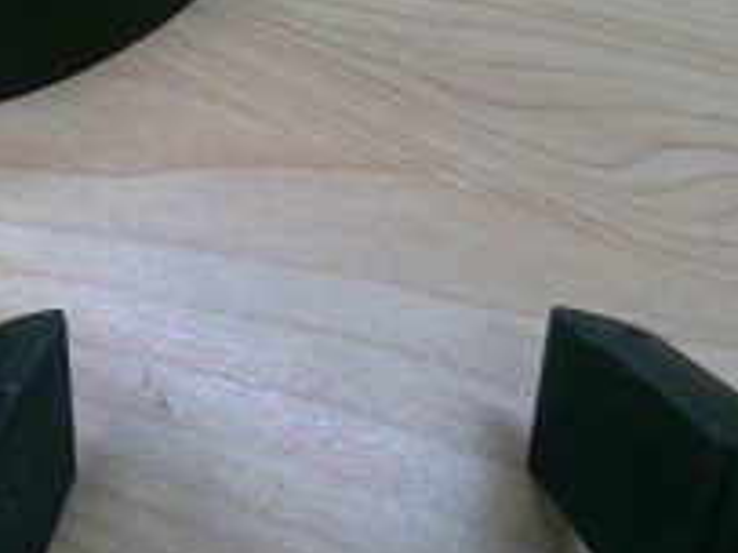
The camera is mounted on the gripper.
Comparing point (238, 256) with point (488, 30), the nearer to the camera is point (238, 256).
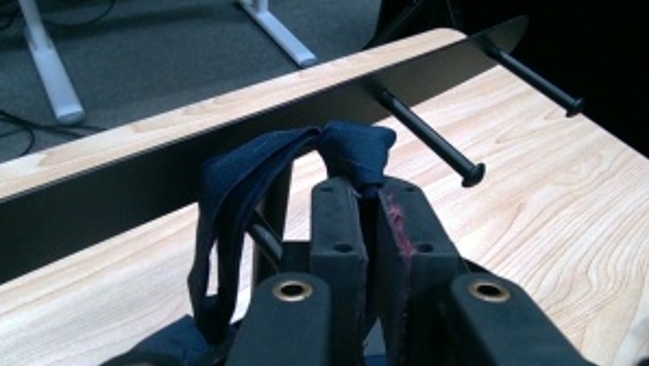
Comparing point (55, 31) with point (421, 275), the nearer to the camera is point (421, 275).
